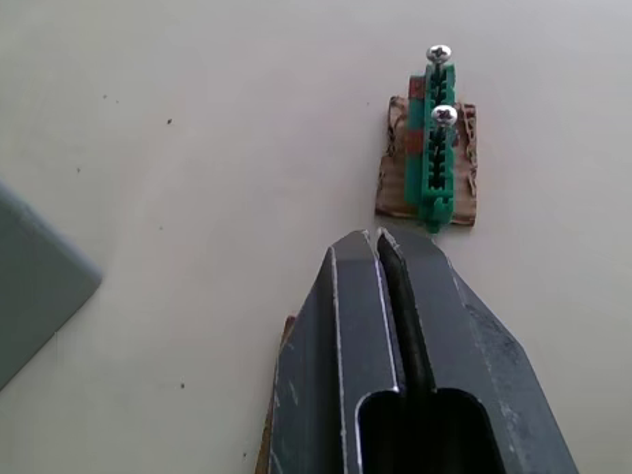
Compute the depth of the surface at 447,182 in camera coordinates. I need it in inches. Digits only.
5.3
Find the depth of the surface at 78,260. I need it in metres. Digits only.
0.135
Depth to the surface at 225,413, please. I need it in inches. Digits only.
5.0
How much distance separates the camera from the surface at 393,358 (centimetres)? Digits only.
6.5
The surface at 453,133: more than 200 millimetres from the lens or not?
No
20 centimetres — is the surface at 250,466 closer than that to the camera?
Yes
